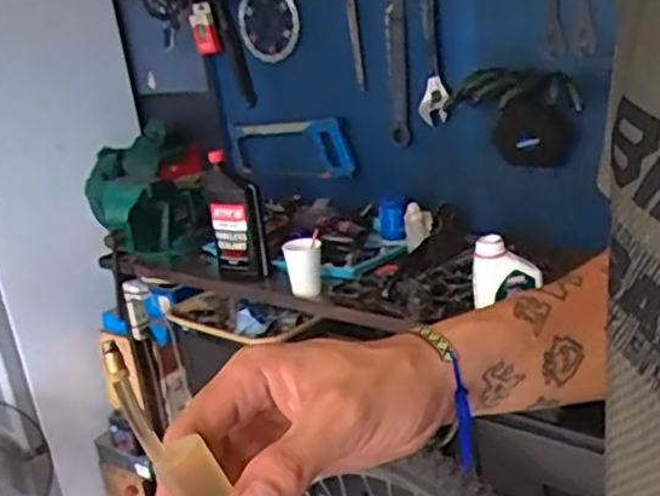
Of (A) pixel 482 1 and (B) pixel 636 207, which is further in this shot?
(A) pixel 482 1

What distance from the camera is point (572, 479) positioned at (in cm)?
108.6

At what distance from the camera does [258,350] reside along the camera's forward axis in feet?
1.092

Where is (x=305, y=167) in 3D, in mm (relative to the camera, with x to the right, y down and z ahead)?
(-61, -197, 1800)

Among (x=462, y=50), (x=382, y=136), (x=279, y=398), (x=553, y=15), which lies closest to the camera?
(x=279, y=398)

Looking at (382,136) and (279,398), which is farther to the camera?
(382,136)

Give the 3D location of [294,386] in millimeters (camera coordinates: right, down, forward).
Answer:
(-16, 61, 324)

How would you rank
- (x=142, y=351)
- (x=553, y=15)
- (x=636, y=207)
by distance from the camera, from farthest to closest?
(x=142, y=351) > (x=553, y=15) > (x=636, y=207)

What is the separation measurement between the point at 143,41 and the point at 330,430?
187.7 centimetres

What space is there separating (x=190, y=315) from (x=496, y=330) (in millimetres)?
1366

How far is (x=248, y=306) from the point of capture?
1.555 m

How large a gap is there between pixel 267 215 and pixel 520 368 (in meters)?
1.380

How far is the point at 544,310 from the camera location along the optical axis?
0.390 meters

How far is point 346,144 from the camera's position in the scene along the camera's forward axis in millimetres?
1719

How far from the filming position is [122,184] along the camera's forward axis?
5.511 ft

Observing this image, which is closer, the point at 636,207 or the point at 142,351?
the point at 636,207

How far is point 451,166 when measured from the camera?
1.481m

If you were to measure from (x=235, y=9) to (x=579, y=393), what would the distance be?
4.867ft

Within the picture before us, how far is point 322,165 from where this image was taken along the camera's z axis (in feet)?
5.823

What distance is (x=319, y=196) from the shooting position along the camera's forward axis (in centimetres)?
177.4

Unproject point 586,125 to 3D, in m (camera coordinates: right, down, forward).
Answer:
(0.468, -0.223, 1.338)

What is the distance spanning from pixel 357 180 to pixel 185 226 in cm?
41.6

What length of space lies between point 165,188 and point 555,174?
872mm
